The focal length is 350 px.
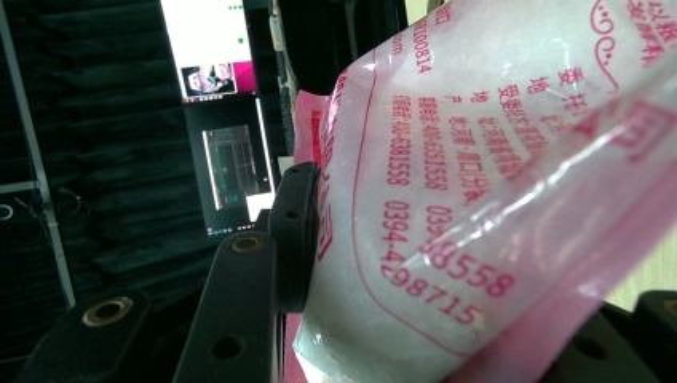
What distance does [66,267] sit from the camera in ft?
9.00

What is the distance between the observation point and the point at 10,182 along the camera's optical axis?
2660mm

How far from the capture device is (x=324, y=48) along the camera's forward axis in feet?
4.27

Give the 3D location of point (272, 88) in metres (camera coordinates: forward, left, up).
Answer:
(2.160, 0.413, 0.645)

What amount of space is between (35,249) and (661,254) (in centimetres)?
364.9

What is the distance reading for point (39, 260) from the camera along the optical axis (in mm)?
2744

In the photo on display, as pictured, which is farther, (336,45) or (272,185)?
(272,185)

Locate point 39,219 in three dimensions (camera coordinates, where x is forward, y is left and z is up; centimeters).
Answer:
(270.7, 235.9, -21.8)

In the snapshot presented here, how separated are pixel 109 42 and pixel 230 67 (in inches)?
49.04

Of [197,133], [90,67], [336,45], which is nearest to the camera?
[336,45]

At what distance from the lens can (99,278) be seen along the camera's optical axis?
9.104ft

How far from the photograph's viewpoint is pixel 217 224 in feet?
7.30

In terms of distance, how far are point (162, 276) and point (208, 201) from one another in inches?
41.93

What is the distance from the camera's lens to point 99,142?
8.761 feet

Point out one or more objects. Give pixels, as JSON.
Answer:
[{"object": "pink bag", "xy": [479, 184]}]

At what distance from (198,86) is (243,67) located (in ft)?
0.97

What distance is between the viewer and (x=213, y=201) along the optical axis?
2207 millimetres
